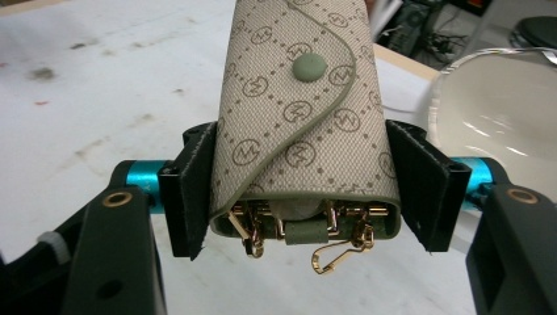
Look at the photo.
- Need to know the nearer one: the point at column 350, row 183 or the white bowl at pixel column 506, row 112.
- The point at column 350, row 183.
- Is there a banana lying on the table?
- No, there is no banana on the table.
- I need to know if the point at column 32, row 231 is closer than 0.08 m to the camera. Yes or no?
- No.
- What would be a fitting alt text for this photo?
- A robotic gripper holds a beige patterned case with gold-toned clasps above a marked white tabletop.
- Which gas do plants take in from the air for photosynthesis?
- Plants take in carbon dioxide for photosynthesis.
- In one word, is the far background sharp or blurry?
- Blurry
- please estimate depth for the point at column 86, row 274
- 0.049 m.
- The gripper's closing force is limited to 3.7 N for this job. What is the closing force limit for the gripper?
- The closing force limit is 3.7 N.
